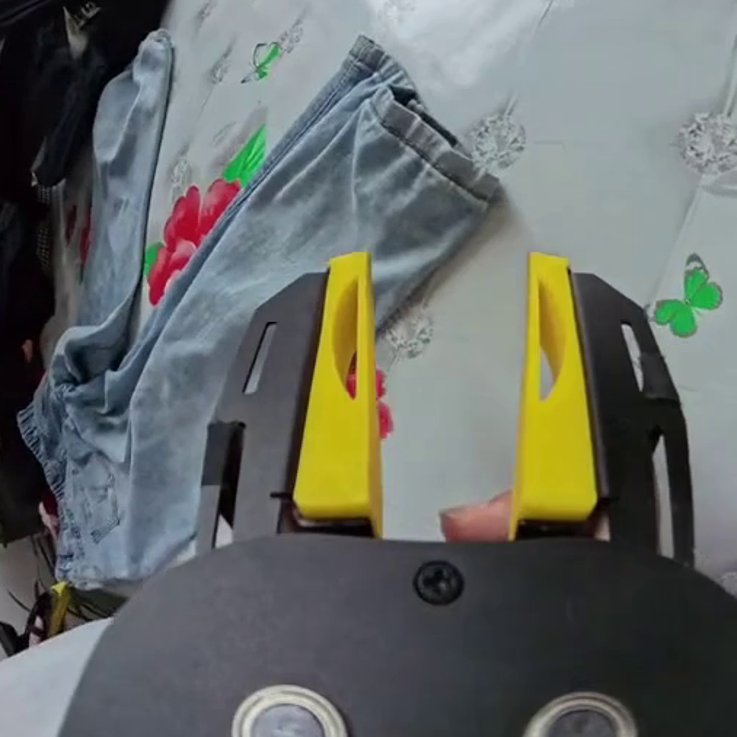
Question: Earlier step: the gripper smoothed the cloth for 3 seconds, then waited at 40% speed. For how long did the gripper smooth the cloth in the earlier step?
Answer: It smoothed the cloth for 3 seconds.

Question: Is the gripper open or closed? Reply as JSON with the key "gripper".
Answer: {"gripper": "open"}

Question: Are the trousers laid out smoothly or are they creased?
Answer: Creased

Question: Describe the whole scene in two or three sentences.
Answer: A black gripper with two yellow fingers points at a pale surface patterned with red flowers, green butterflies and jewel shapes. A pair of light blue denim trousers lies on the left, with dark items along the left edge. A fingertip shows near the base of the right yellow finger.

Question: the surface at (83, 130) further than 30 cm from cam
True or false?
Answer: true

